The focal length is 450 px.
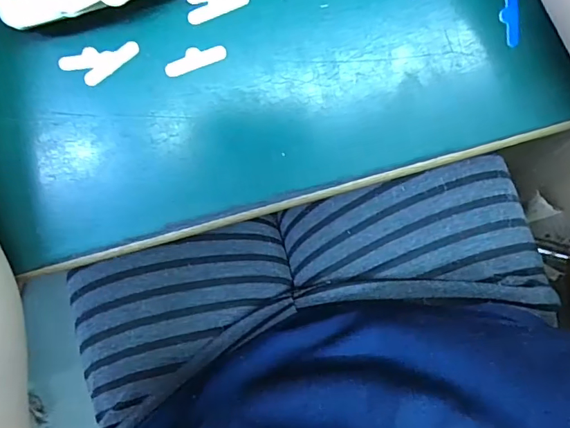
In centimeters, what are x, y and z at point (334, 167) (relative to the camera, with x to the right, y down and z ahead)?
(2.2, -2.1, 20.5)

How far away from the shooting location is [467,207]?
354 millimetres

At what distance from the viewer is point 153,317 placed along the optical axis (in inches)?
13.44

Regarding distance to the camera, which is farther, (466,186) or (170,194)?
(466,186)

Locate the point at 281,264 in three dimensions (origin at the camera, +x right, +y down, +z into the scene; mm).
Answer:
(-4, 44, 390)

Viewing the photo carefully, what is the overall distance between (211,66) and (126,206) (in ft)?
0.237

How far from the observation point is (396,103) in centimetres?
20.4

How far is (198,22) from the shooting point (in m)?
0.190

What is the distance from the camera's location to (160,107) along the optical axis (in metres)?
0.193

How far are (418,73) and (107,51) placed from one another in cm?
13.6

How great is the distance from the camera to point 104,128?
19.3cm

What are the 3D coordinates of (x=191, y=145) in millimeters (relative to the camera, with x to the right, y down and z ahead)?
(-42, -31, 197)

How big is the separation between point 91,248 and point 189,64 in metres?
0.093

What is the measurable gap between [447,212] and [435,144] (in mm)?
154

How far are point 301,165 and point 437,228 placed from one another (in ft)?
0.604

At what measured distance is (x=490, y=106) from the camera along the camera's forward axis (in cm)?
20.9

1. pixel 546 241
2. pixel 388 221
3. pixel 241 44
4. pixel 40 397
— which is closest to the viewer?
pixel 241 44

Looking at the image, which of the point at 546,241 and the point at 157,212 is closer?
the point at 157,212

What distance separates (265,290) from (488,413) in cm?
22.3

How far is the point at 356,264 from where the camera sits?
1.181 ft

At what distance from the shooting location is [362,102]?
0.665 feet

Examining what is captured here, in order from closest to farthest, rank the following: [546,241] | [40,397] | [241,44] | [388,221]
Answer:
[241,44], [388,221], [546,241], [40,397]
